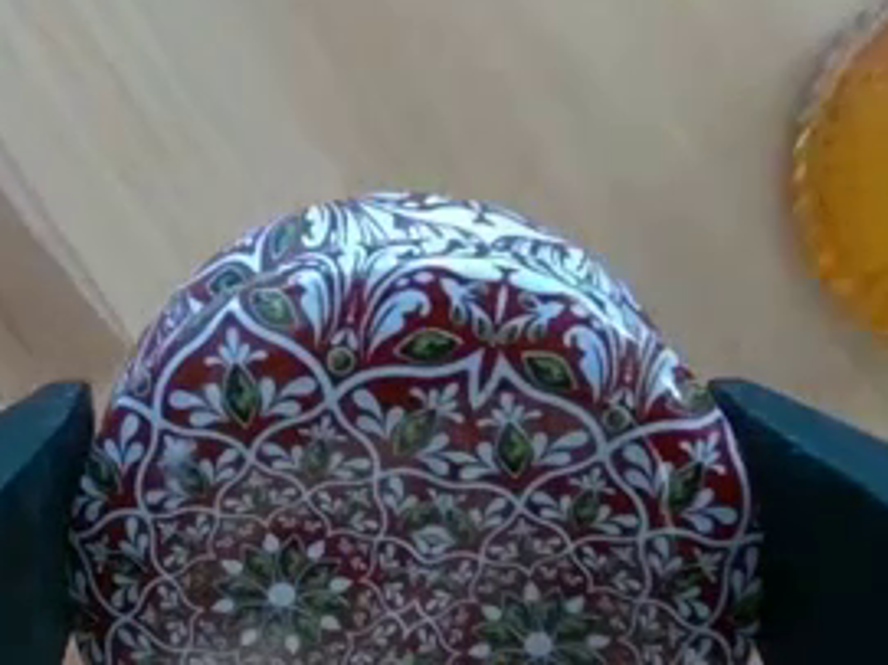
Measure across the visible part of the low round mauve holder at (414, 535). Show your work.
Actual size ≈ 5.5 cm
Edge pixels: (77, 509), (748, 509)
Size in the image = 748 - 77 = 671 px
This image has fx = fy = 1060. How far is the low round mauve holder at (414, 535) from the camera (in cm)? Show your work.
Distance from the camera = focal length × actual size / size in the image = 1060 × 5.5 / 671 = 8.7 cm
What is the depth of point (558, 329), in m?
0.08
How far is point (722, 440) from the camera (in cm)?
8.7
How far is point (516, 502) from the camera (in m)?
0.08
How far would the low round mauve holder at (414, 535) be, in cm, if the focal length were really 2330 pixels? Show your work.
Distance from the camera = focal length × actual size / size in the image = 2330 × 5.5 / 671 = 19.1 cm
